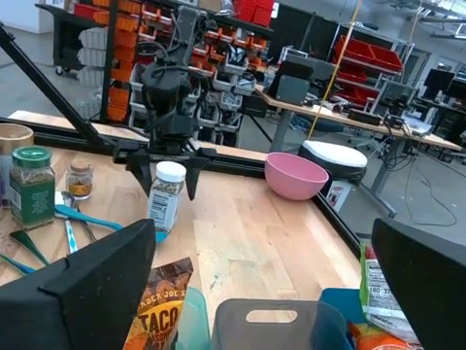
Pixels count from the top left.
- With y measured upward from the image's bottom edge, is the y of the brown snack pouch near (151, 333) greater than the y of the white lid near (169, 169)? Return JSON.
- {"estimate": "no"}
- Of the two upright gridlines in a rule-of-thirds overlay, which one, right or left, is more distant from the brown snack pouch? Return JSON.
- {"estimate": "right"}
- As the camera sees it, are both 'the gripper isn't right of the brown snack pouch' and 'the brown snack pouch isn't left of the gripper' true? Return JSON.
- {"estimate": "no"}
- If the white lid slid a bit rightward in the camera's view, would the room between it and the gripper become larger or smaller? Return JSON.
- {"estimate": "smaller"}
